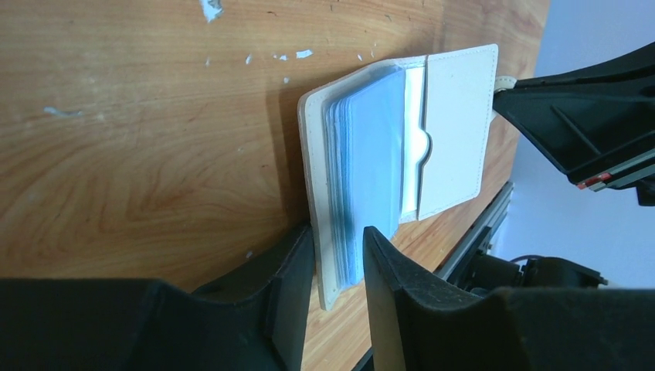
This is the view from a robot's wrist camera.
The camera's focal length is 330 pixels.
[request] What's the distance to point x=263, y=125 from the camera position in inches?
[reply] Roughly 4.7 inches from the viewpoint.
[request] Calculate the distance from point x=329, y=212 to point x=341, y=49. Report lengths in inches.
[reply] I'd say 2.8 inches.
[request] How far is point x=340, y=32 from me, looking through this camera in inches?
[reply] Close to 5.4 inches.
